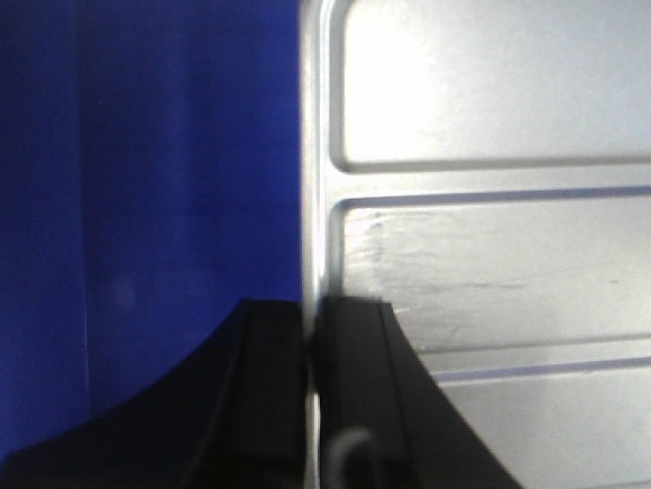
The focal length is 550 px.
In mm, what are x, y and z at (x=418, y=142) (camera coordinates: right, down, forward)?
(22, -24, 130)

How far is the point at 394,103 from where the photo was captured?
0.13 meters

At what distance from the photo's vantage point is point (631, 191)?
5.57 inches

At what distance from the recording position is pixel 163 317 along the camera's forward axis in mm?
279

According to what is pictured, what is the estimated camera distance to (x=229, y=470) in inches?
2.97

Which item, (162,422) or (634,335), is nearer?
(162,422)

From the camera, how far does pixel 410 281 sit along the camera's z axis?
139 millimetres

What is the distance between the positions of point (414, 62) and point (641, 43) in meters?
0.06

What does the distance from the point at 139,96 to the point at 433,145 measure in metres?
0.20

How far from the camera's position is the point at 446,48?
12.5 centimetres

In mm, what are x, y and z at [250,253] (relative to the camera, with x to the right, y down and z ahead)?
(-39, 5, 286)

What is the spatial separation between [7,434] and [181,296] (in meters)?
0.09

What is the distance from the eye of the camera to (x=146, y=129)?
280mm

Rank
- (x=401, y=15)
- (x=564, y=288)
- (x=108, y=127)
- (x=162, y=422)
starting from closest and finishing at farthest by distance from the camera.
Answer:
(x=162, y=422) < (x=401, y=15) < (x=564, y=288) < (x=108, y=127)

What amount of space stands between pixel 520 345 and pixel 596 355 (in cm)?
2.1

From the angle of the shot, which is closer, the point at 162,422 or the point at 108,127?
the point at 162,422

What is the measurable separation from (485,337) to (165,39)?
0.731 ft

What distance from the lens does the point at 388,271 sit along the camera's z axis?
0.14 m

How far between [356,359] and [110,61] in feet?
0.80

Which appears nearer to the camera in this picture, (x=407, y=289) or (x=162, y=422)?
(x=162, y=422)

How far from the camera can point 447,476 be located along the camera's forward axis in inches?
2.62

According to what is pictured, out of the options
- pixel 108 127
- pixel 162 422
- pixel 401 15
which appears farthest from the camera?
pixel 108 127

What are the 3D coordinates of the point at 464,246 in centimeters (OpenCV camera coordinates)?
(3.4, 0.0, 13.9)
